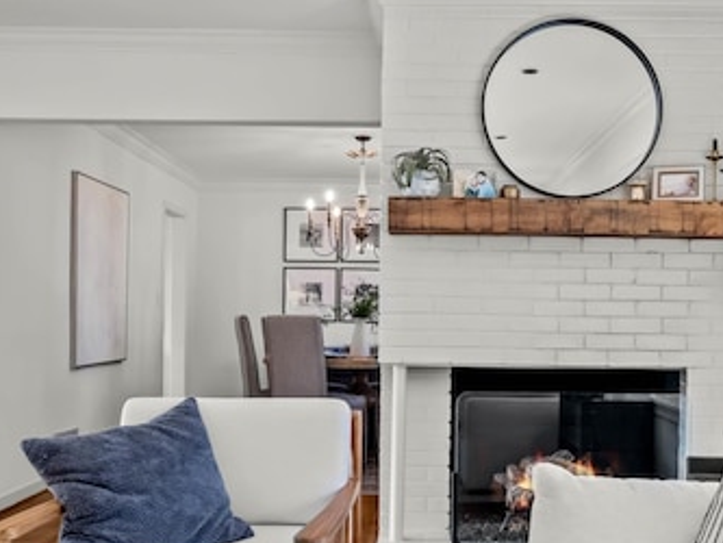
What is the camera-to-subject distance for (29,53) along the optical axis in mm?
4799

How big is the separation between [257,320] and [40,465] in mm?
6306

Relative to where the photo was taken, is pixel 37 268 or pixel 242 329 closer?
pixel 37 268

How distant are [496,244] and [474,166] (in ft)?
1.12

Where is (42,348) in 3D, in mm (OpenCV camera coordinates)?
(-1794, 440, 5600)

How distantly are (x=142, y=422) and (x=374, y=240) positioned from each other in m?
5.78

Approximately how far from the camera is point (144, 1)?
430cm

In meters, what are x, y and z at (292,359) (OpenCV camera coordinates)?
(-0.43, 0.55, 6.15)

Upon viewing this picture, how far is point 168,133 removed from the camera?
274 inches

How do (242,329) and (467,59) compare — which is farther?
(242,329)

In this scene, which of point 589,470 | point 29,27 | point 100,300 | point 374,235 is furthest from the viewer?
point 374,235

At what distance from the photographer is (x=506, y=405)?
399cm

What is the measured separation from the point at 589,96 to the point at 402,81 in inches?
30.1

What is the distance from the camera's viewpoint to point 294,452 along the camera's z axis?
278cm

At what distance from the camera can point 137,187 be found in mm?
7335

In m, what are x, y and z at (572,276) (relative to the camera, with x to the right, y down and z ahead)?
(0.86, 0.02, 3.94)

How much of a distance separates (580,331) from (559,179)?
62 cm

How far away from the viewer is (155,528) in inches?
95.3

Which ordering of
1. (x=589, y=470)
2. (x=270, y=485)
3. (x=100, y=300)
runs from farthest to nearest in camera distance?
(x=100, y=300) > (x=589, y=470) > (x=270, y=485)

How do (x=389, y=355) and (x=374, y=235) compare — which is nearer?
(x=389, y=355)

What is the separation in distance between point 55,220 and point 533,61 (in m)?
3.06

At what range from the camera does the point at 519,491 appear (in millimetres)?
3924

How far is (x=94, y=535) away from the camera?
2379 mm
